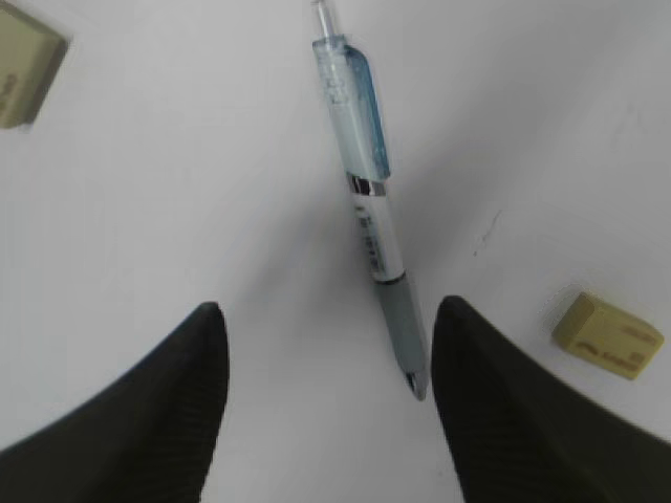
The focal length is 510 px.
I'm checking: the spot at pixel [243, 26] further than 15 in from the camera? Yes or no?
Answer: No
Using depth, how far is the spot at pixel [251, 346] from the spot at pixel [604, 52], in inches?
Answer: 6.3 in
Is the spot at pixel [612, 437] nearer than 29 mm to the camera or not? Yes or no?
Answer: No
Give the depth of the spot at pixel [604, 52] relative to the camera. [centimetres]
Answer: 16.6 cm
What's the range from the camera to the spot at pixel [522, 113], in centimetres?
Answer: 17.1 cm
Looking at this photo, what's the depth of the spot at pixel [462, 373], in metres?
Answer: 0.100 m
